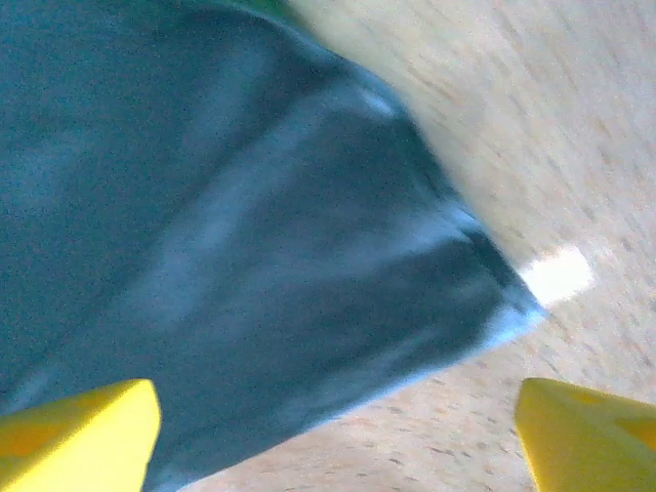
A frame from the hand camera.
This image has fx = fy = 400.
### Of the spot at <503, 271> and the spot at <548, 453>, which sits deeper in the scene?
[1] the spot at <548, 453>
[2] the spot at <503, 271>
2

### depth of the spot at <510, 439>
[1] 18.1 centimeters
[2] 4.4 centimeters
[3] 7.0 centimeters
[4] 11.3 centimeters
1

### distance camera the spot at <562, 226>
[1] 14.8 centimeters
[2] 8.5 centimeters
1

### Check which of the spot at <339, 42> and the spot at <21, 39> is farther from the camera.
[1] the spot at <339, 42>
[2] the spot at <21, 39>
2

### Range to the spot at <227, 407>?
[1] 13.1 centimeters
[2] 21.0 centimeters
2

